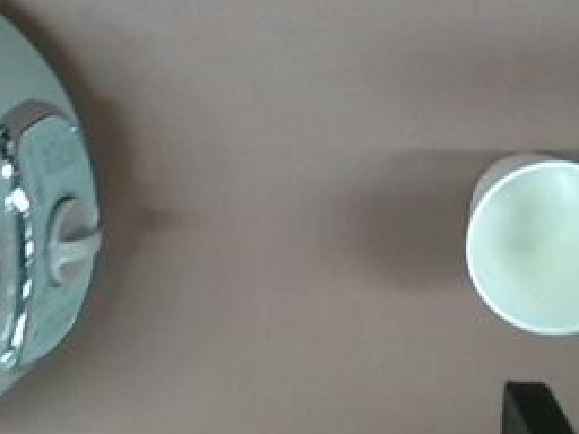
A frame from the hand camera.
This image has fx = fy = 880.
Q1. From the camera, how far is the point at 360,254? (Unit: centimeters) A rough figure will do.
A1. 48 centimeters

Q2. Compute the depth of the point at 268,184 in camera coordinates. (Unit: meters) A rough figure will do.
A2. 0.48 meters

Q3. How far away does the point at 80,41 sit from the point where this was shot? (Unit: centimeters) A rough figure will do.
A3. 47 centimeters

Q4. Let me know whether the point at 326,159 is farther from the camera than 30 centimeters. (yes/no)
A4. yes

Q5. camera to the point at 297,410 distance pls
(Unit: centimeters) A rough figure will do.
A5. 51 centimeters

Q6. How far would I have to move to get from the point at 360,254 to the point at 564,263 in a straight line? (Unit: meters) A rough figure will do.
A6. 0.12 meters

